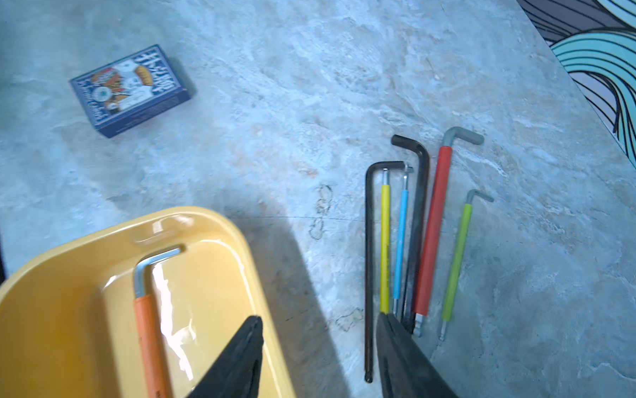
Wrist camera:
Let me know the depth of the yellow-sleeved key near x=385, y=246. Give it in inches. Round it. It's about 10 in away.
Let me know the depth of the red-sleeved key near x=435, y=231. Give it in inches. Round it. It's about 10 in away.
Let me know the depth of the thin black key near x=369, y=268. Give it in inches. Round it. It's about 10 in away.
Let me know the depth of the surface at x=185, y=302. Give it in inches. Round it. It's about 8 in away.
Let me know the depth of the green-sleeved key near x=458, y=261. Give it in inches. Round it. It's about 10 in away.
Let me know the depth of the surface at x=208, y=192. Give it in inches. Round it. It's about 9 in away.
